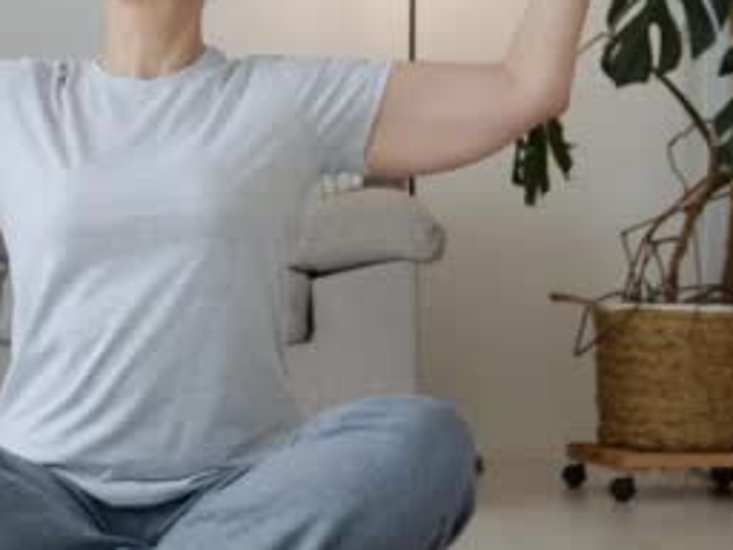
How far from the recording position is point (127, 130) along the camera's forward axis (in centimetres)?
222

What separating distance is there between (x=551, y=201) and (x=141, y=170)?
3327 mm

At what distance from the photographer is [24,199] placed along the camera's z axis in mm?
2213

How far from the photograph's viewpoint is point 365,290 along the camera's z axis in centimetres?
412

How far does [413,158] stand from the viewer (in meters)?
2.28

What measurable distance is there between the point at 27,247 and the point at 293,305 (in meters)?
1.92

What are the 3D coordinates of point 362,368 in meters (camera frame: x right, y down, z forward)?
(-0.01, 0.16, 4.12)

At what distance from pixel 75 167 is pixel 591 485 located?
2.70m

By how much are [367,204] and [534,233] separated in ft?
4.16

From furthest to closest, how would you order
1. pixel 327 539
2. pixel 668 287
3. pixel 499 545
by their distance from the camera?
pixel 668 287 > pixel 499 545 > pixel 327 539

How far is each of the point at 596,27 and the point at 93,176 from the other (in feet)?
11.1

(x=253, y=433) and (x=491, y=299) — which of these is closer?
(x=253, y=433)

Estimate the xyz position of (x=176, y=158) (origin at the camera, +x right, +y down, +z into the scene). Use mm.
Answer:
(-177, -108, 2192)

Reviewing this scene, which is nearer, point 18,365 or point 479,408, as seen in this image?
point 18,365

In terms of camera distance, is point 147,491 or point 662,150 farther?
point 662,150

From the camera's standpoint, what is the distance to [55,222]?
2185mm

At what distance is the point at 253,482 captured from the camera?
2113mm

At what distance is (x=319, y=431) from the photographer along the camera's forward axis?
217 cm

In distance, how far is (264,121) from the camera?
2226mm

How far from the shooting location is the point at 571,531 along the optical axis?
385 centimetres

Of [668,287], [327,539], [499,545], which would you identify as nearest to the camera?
[327,539]

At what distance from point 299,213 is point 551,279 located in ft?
10.6

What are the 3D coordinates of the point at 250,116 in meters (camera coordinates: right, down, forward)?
(-0.11, -0.15, 2.23)
